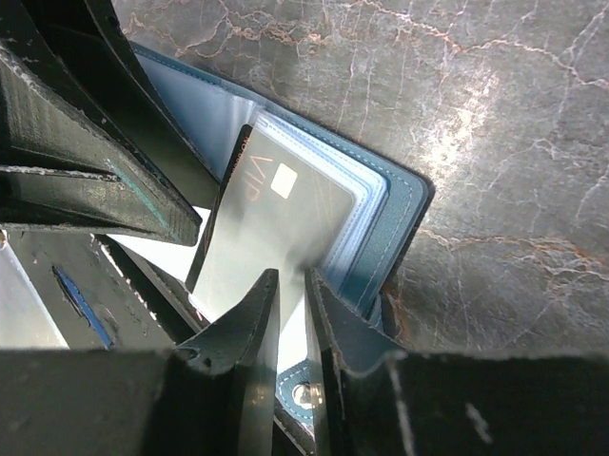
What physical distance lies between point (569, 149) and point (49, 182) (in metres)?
0.164

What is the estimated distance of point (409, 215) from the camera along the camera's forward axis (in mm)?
130

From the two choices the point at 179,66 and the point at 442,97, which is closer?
the point at 442,97

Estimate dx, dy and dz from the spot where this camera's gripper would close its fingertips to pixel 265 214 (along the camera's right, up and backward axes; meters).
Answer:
(-0.011, 0.023, -0.010)

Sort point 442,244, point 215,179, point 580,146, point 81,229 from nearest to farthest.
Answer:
point 580,146 < point 442,244 < point 81,229 < point 215,179

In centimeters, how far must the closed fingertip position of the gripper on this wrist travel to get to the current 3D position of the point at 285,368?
4.3

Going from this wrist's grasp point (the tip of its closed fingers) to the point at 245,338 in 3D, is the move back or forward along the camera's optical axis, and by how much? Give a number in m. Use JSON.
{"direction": "back", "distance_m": 0.066}

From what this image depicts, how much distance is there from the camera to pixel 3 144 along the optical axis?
13.8cm

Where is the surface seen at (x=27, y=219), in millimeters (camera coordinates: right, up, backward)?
(-101, 3, -146)

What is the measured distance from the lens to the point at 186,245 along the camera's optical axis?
0.517 ft

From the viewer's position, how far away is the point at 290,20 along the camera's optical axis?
0.154 metres

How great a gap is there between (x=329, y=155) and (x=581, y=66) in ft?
0.238

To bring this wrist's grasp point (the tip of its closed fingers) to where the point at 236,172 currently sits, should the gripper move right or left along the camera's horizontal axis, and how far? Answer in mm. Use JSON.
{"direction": "left", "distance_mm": 23}

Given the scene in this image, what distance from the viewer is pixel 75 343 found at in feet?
1.053

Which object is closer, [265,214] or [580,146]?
[580,146]

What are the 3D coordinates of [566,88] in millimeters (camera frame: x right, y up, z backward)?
(65, 35, -103)

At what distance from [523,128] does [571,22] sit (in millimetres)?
26

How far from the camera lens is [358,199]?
0.445 ft

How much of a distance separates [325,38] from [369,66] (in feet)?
0.071

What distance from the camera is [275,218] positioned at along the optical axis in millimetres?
157

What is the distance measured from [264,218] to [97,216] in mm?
62

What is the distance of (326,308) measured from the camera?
0.336ft

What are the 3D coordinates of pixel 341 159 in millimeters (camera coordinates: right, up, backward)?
(12, 23, -138)

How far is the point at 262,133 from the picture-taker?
15.7 centimetres

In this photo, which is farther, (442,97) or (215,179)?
(215,179)

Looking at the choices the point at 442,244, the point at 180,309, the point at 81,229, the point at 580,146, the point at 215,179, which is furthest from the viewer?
the point at 180,309

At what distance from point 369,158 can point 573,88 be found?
0.058 metres
